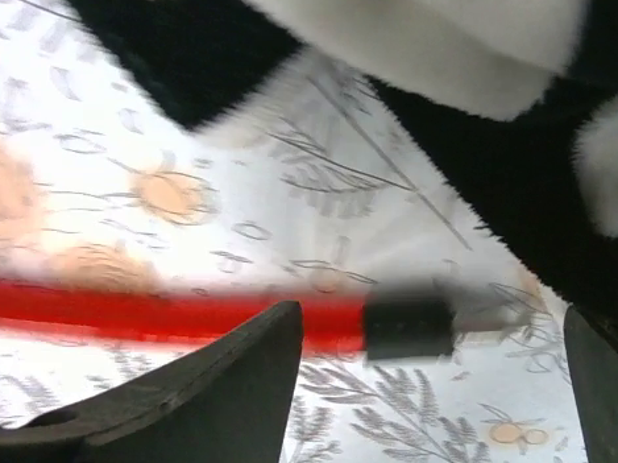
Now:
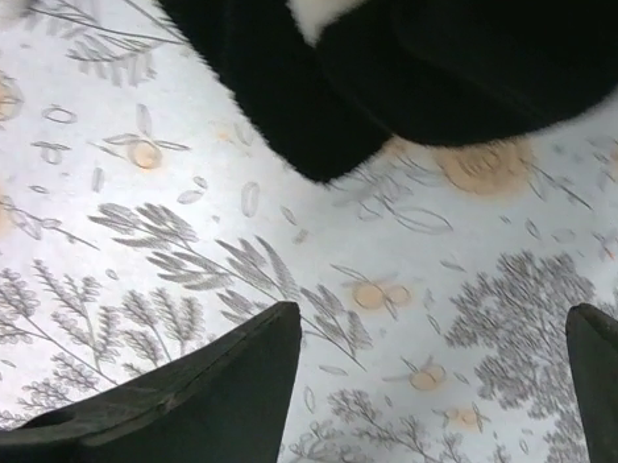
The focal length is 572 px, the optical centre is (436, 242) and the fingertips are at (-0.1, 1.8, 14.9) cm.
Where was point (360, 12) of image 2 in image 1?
out of view
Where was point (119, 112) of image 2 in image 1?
[316, 240]
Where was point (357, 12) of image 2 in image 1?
out of view
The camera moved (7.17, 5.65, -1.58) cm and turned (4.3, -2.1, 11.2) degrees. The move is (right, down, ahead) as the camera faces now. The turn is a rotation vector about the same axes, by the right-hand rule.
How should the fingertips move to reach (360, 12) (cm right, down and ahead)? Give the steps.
In image 1: out of view, so can't triangulate
Depth by eye ≈ 13.6 cm
Right of the camera = (x - centre x) * depth / focal length = (360 - 436) * 13.6 / 572 = -1.8 cm
Down from the camera = (y - centre y) * depth / focal length = (12 - 242) * 13.6 / 572 = -5.5 cm
From the fingertips = (right, down, depth) - fingertips = (-1.8, -5.5, 13.6) - (-0.1, 1.8, 14.9) = (-1.7, -7.3, -1.3) cm
Between the fingers? no
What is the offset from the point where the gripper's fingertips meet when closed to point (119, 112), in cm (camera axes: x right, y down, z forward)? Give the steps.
In image 1: (316, 240)
Lens distortion: small
Without the rotation = (316, 240) rotated by (-4.3, 2.1, -11.2) degrees = (343, 304)
Parallax in x = 343 - 119 = 224 px
Pixels from centre = 343 - 436 = -93 px
Depth = (focal length * move right - pixels from centre * move ahead) / parallax = (572 * 7.17 - (-93) * (-1.58)) / 224 = (4101.24 - 146.94) / 224 = 3954.3 / 224 = 17.7 cm
Right of the camera = (x - centre x) * depth / focal length = (119 - 436) * 17.7 / 572 = -9.8 cm
Down from the camera = (y - centre y) * depth / focal length = (112 - 242) * 17.7 / 572 = -4.0 cm
From the fingertips = (right, down, depth) - fingertips = (-9.8, -4.0, 17.7) - (-0.1, 1.8, 14.9) = (-9.7, -5.8, 2.8) cm
Between the fingers? no
